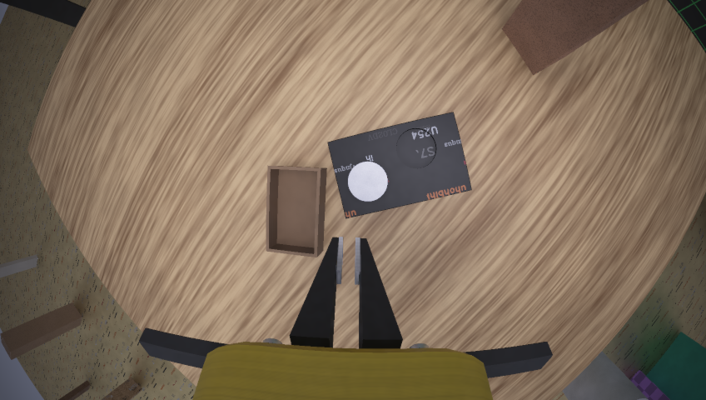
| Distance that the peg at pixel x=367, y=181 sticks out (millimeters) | 8 millimetres |
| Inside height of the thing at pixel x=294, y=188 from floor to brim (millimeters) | 18 millimetres |
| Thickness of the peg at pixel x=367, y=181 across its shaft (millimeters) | 30 millimetres |
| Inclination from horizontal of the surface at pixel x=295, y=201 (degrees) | 0 deg |
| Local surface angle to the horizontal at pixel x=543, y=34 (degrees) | 90 deg |
